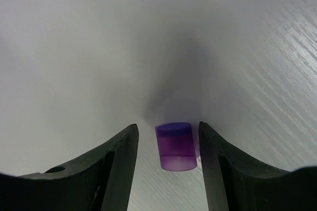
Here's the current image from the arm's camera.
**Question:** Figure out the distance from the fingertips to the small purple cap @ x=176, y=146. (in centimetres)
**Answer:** 1.5

